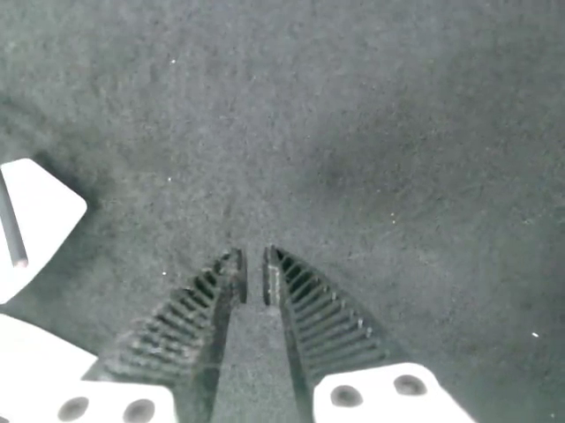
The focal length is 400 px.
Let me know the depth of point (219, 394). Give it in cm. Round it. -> 17cm
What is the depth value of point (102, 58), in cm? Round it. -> 15cm
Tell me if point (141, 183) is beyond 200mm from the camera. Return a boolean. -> false
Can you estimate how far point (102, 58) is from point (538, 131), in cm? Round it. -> 16cm
